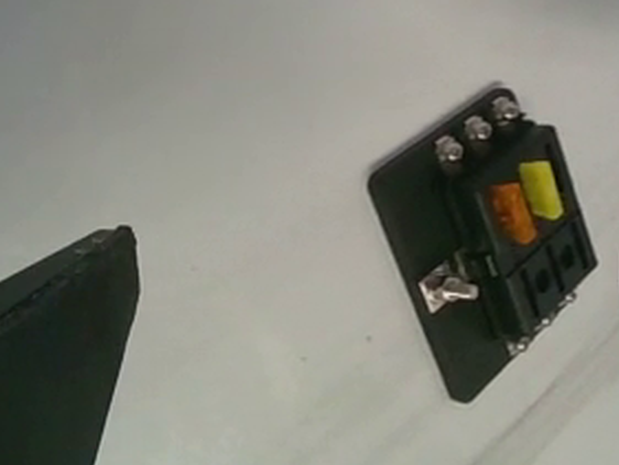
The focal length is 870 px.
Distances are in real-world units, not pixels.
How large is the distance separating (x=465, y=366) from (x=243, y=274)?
0.09 m

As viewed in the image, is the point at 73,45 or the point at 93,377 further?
the point at 73,45

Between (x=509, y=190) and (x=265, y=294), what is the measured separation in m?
0.08

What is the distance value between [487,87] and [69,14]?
146mm

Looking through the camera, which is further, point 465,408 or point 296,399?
point 465,408

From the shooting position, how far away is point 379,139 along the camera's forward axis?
0.867 feet

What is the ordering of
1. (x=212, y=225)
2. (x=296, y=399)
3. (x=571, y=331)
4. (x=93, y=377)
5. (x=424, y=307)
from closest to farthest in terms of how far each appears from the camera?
(x=93, y=377)
(x=212, y=225)
(x=296, y=399)
(x=424, y=307)
(x=571, y=331)

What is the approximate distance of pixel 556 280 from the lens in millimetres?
291

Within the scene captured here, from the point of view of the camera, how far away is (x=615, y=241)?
0.34 metres

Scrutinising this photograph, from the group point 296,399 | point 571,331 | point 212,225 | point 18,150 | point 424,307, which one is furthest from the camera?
point 571,331

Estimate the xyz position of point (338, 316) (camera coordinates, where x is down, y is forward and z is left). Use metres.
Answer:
(0.024, 0.260, -0.009)

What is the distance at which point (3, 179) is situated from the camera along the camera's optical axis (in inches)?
7.87

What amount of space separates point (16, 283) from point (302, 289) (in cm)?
13.7

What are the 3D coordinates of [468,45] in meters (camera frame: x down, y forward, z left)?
(-0.063, 0.283, -0.054)

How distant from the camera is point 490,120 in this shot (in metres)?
0.28

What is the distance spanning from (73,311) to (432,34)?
0.593 feet

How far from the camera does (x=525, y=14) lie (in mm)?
300

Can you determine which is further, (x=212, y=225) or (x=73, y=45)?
(x=212, y=225)

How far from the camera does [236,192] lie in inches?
9.28

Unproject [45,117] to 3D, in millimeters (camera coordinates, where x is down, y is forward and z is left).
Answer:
(-27, 204, 61)

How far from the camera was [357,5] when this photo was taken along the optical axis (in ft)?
0.84

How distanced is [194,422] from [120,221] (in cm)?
5.7

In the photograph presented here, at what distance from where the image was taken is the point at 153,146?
0.722 feet
